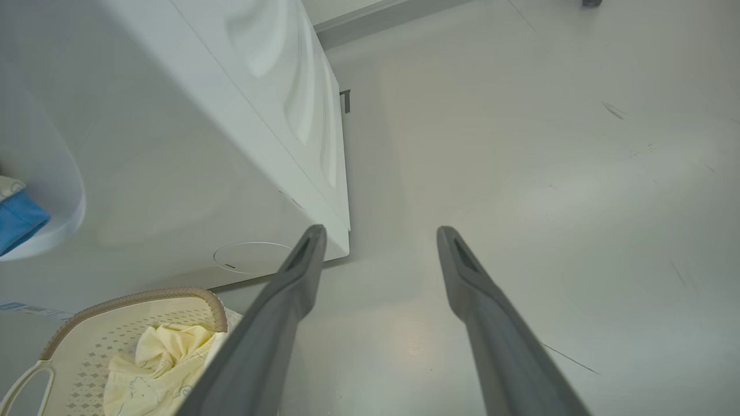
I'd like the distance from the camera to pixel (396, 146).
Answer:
54.9cm
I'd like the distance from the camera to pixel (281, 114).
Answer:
30.1cm
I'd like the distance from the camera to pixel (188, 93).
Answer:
17.8cm
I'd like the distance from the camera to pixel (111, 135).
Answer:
19.1cm
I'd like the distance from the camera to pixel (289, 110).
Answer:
33.1cm
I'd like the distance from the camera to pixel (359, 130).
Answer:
60.6cm
